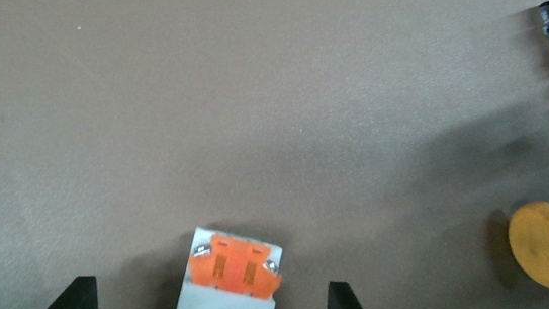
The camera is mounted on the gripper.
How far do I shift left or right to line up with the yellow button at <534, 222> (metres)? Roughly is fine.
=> right: 0.14
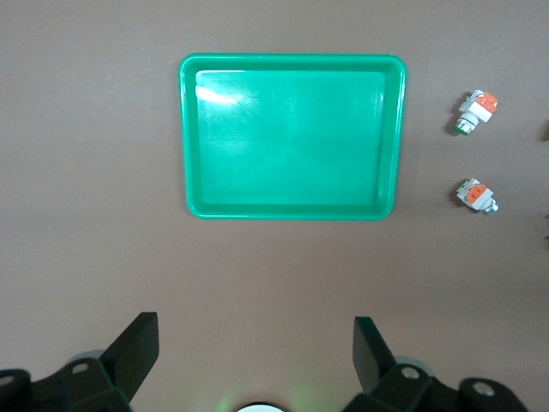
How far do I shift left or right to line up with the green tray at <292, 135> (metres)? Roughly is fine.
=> right: 0.03
